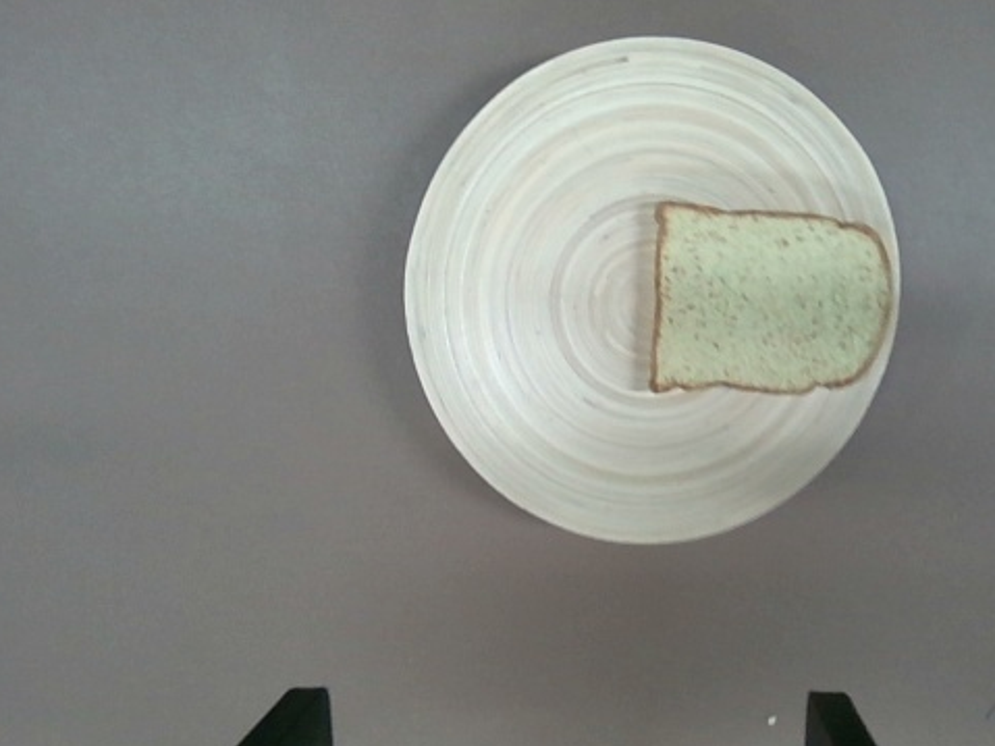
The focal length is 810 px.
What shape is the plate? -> Round
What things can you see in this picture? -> A slice of bread, a plate and two dark gripper tips
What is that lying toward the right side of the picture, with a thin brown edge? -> A slice of bread
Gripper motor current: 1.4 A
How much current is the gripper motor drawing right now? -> 1.4 A
Given the wrist camera frame, should the end effector be moved up or down to point directly at the plate seen at 532,325? -> Up, in the image.
